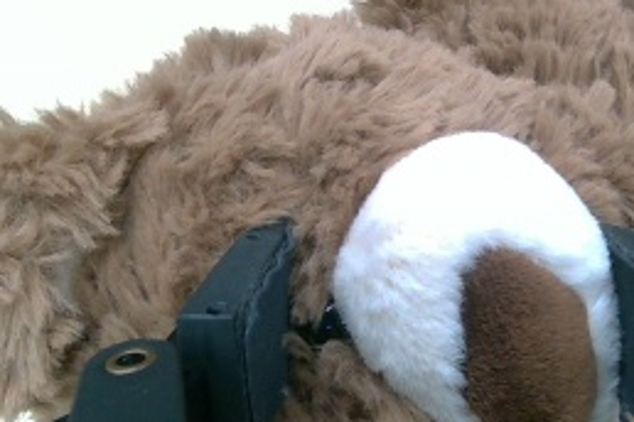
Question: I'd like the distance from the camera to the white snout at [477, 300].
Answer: It's about 6.7cm away.

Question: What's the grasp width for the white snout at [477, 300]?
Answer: Just about 4.7cm.

